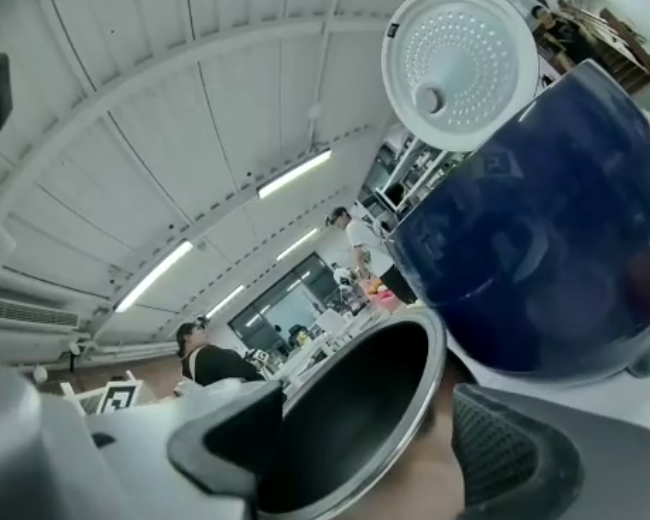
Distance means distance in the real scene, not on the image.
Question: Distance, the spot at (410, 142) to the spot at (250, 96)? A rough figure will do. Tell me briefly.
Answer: That's roughly 2214 mm.

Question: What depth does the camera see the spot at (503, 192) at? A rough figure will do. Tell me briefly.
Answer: That's 78 mm.

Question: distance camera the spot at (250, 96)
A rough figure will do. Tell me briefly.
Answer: 1792 mm from the camera.

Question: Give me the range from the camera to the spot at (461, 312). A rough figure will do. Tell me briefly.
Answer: It's about 134 mm away.

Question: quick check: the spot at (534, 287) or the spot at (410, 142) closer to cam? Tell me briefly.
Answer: The spot at (534, 287), I think.

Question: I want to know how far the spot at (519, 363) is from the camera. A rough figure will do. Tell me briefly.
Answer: About 104 mm.

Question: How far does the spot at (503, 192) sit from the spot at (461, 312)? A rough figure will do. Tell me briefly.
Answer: About 94 mm.

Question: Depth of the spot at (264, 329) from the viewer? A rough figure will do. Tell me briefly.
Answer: Looks like 5106 mm.

